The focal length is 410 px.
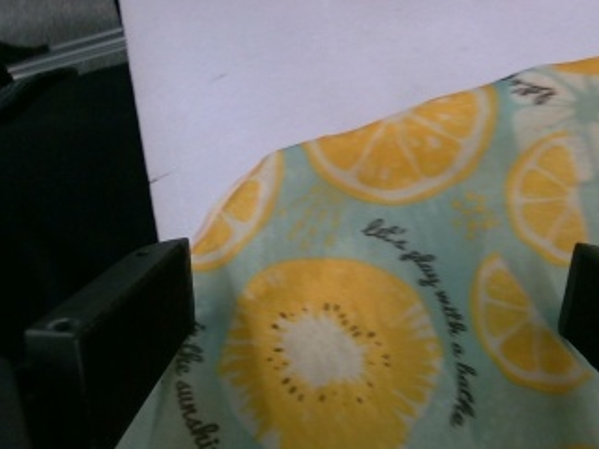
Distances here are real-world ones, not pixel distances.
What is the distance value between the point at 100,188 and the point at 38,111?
7.1 cm

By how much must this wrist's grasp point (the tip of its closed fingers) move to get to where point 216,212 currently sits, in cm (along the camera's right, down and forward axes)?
(-4.3, -1.0, 1.2)

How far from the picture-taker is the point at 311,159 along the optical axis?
0.116 metres

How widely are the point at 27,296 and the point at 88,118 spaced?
3.84 inches

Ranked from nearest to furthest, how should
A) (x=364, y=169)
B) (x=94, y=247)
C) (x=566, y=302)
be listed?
(x=566, y=302) → (x=364, y=169) → (x=94, y=247)

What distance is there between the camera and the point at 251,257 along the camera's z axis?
0.370 feet

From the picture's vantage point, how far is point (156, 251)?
0.275ft

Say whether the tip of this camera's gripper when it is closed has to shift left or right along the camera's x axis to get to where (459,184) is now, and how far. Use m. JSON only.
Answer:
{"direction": "right", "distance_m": 0.024}

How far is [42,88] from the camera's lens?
0.252 m

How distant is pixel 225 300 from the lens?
10.8 centimetres

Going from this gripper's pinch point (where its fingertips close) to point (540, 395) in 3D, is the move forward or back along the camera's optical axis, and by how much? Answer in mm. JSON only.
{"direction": "back", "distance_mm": 23}

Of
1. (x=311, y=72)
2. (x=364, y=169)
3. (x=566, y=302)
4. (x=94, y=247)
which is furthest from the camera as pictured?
(x=94, y=247)

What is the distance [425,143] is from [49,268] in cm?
17.7

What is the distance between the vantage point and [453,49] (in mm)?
140

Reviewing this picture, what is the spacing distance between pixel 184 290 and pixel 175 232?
43 mm

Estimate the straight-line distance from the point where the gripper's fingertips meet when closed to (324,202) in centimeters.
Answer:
1.7

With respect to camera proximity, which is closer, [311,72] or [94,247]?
[311,72]

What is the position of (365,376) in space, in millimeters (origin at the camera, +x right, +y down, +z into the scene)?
(16, 37, 97)

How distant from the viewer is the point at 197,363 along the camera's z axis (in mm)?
94

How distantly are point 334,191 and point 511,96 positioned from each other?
0.183ft

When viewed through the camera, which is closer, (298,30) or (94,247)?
(298,30)

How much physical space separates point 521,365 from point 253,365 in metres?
0.064

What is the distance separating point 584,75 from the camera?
0.107 m

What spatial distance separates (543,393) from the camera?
0.088 m

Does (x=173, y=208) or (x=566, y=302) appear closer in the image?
(x=566, y=302)

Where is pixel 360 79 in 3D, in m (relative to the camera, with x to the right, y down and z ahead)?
(0.021, -0.051, 0.141)

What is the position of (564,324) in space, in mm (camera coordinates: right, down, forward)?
(57, 21, 82)
